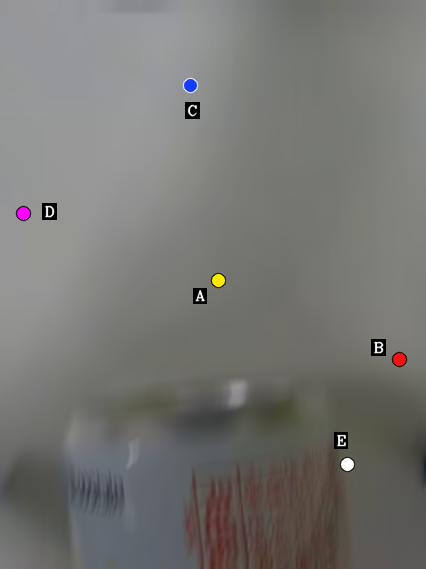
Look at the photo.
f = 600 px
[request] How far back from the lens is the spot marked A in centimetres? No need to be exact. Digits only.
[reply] 15
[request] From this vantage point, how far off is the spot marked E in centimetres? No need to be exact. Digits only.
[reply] 14
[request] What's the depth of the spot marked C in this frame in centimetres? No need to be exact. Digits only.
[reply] 15
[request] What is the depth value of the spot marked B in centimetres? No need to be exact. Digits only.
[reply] 14
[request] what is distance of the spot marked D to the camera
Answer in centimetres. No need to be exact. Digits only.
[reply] 15
